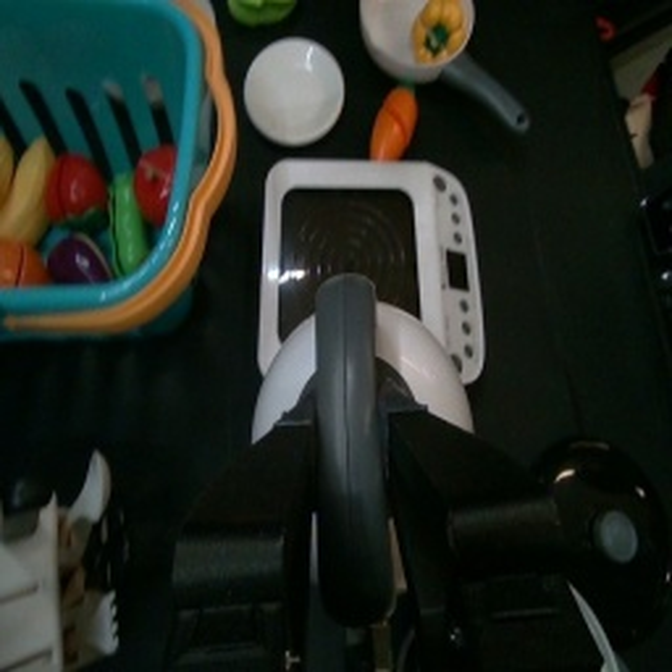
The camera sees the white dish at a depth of 0.408 m.
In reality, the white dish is 0.098 m wide.
